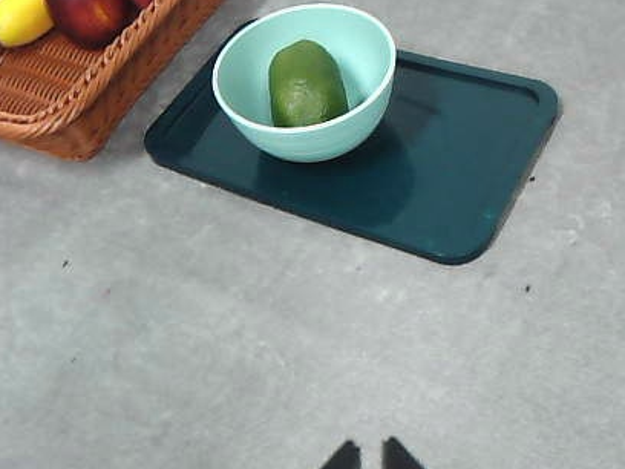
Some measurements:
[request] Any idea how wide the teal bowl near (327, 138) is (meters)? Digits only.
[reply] 0.114
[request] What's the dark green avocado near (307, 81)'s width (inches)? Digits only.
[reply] 1.9
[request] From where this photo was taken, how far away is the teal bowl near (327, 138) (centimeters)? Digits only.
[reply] 42.6
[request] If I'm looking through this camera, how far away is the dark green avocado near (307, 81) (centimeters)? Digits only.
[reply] 44.0
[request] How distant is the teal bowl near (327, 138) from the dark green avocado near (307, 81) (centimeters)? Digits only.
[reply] 4.3
